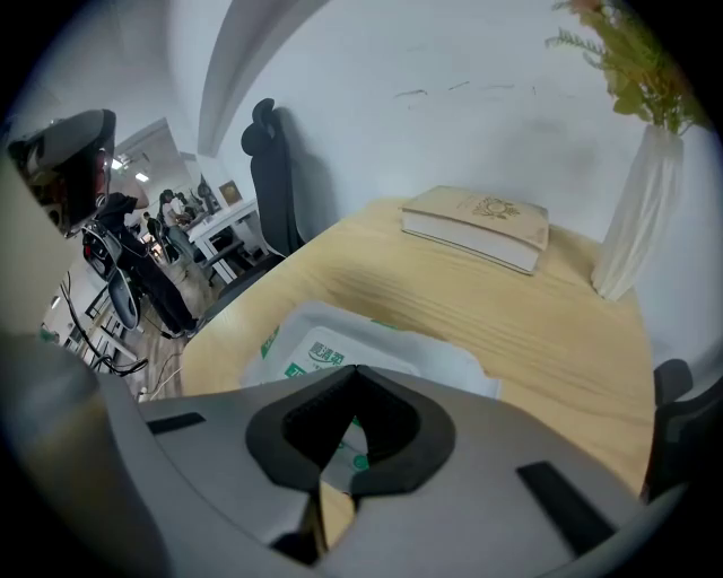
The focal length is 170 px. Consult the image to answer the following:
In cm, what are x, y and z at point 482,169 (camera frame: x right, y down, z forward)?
(25.2, -23.5, 26.4)

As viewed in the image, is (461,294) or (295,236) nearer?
(461,294)

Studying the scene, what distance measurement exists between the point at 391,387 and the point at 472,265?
207mm

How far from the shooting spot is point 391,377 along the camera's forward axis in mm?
91

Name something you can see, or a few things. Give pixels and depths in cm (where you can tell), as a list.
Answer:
- tan book (476, 226): 19.7 cm
- pack (327, 344): 13.3 cm
- white vase (633, 216)

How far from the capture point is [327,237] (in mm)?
371

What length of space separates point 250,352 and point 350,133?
573 mm

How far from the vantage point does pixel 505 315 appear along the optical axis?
0.150 metres

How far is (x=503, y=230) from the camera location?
173 mm

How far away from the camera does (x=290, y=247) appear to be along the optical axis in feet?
2.109

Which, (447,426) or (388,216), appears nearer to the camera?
(447,426)

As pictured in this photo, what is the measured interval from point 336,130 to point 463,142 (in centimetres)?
36.9

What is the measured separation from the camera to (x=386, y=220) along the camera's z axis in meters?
0.359

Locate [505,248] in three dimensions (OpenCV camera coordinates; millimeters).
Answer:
(189, -47, 179)

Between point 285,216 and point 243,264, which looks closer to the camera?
point 285,216

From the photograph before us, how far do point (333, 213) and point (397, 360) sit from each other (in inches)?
27.54

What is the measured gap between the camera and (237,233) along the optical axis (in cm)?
198.2

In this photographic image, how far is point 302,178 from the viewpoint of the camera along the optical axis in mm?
673
